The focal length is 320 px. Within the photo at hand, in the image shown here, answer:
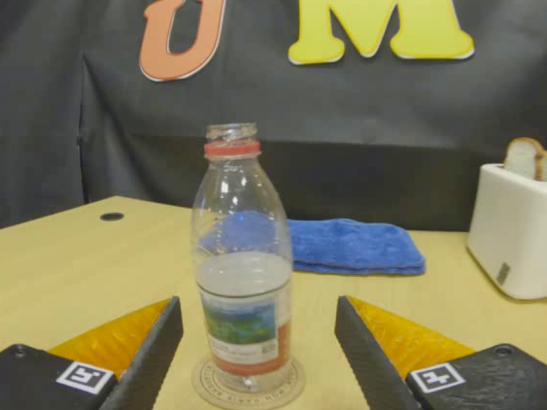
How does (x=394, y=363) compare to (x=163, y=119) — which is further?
(x=163, y=119)

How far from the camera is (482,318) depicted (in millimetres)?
282

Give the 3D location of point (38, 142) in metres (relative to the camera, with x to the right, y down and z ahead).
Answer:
(-0.817, -0.218, 0.840)

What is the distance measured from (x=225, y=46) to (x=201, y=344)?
0.683m

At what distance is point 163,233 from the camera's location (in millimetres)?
583

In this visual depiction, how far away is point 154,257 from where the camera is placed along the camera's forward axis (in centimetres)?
47.8

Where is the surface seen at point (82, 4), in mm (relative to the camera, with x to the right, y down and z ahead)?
(-773, -883, 821)

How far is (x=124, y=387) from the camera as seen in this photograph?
74 millimetres

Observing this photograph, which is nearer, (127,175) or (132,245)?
(132,245)

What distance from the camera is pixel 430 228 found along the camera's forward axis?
549mm

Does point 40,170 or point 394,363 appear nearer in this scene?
point 394,363

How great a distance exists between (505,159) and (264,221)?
0.425 meters

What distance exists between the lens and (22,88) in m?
0.754

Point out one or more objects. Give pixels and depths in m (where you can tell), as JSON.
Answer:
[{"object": "white toaster", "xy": [536, 232]}, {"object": "wooden table", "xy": [46, 276], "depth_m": 0.386}, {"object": "clear water bottle", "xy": [242, 266]}, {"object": "round coaster", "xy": [221, 398], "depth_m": 0.206}, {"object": "folded blue cloth", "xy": [352, 247], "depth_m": 0.471}]

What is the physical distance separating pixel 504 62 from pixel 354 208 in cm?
42.0

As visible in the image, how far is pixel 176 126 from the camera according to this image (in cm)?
72.9

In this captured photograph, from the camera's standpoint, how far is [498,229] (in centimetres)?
34.4

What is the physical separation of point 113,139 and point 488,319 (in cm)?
103.8
